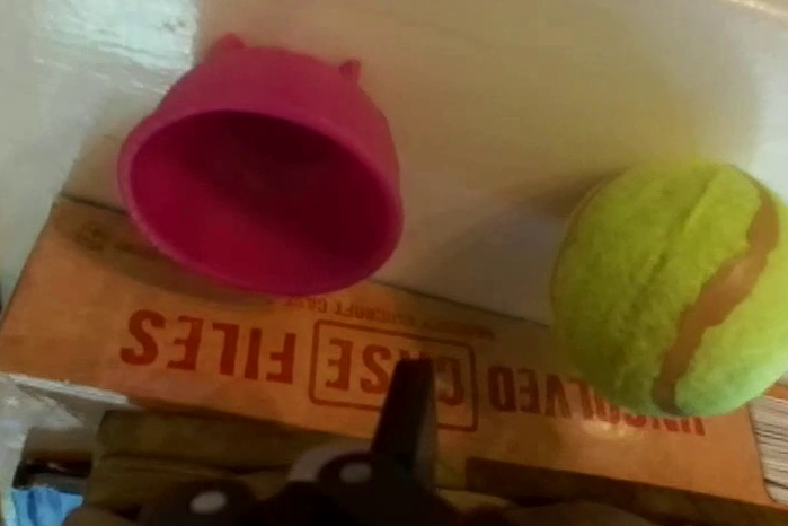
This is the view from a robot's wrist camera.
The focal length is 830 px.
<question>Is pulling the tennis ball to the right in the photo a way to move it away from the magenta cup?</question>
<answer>yes</answer>
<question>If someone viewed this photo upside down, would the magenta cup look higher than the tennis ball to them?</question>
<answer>no</answer>
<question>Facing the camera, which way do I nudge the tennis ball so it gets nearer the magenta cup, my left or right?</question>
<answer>right</answer>
